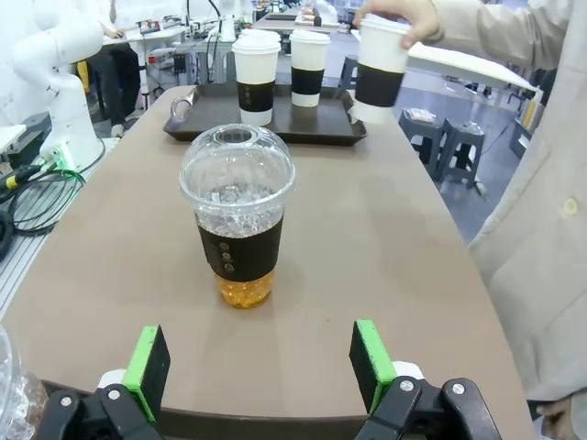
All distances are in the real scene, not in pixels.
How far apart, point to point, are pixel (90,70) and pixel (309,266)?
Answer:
3680mm
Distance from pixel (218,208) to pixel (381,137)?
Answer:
512mm
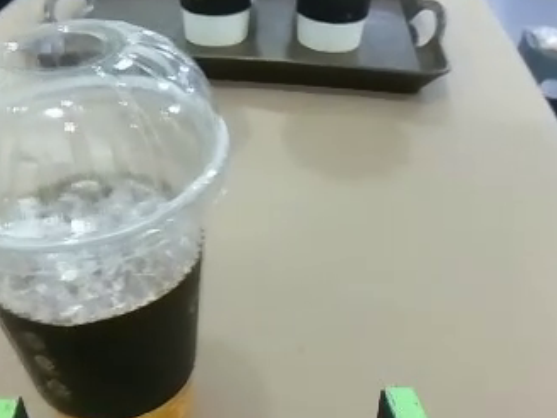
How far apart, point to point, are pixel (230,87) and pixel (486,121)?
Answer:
218mm
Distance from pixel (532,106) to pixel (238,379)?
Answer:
385mm
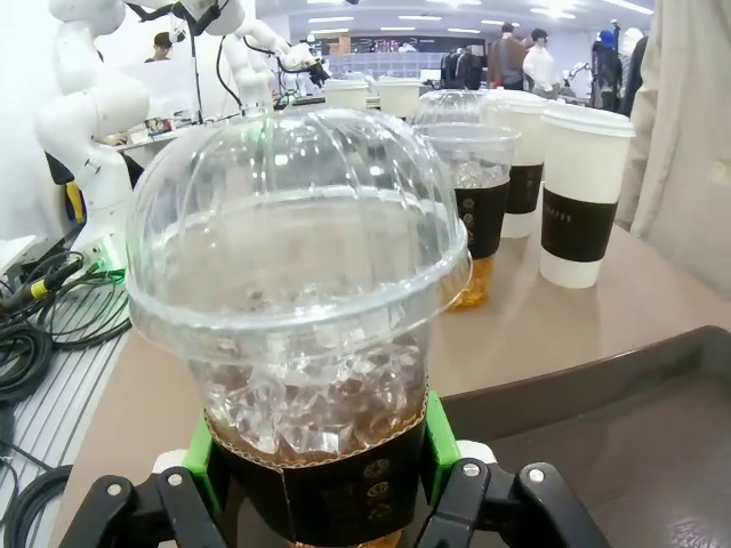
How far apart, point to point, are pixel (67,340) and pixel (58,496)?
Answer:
332mm
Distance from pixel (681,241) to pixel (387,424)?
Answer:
531mm
